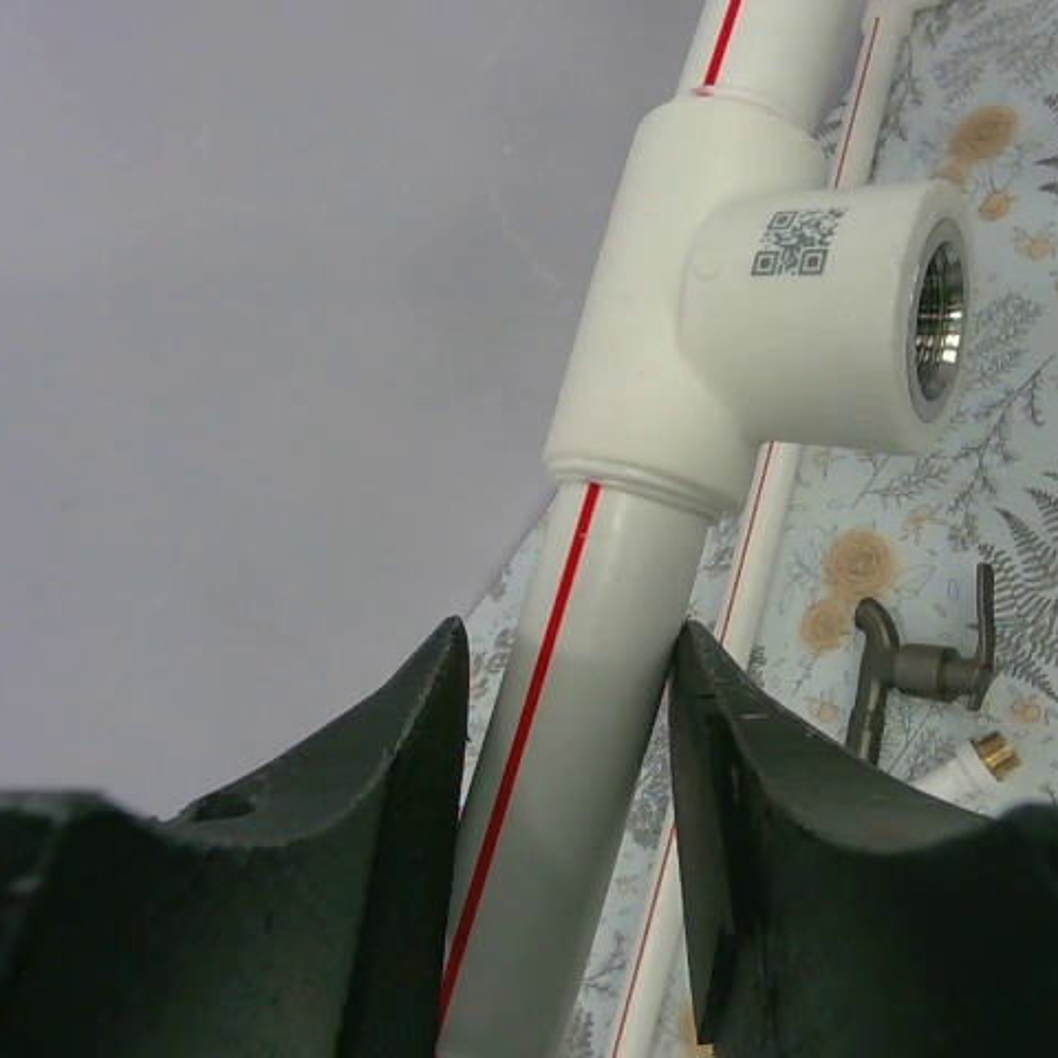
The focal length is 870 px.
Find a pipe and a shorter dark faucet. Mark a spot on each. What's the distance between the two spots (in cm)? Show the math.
Pipe: at (644, 997), depth ≈ 52.1 cm
Shorter dark faucet: at (918, 671), depth ≈ 45.1 cm
Gap across the image ≈ 25.1 cm
Depth gap = 52.1 − 45.1 = 7.0 cm
Total distance = √(gap across the image² + depth gap²) = √(25.1² + 7.0²) = 26.1 cm
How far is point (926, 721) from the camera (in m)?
0.464
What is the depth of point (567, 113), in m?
0.530
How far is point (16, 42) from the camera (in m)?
0.372
